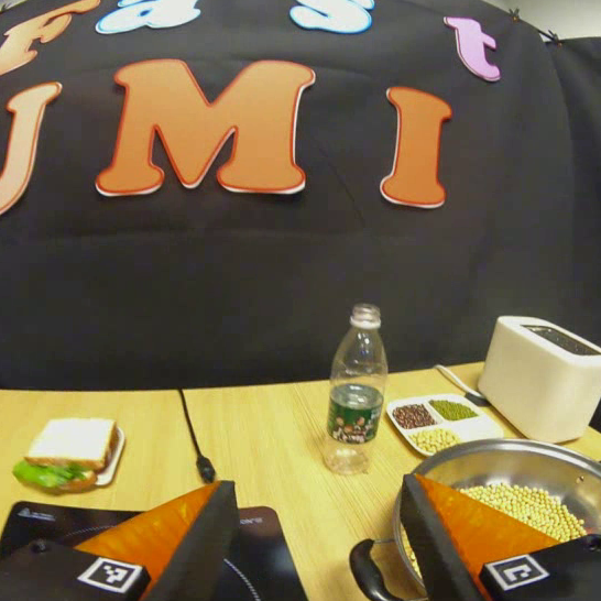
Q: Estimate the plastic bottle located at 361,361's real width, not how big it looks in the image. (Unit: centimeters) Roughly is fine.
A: About 6 centimeters.
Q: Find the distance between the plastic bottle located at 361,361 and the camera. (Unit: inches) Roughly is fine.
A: About 14 inches.
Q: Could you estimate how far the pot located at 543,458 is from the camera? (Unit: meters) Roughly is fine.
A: About 0.33 meters.
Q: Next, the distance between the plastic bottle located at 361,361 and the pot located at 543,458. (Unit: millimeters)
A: About 272 millimeters.
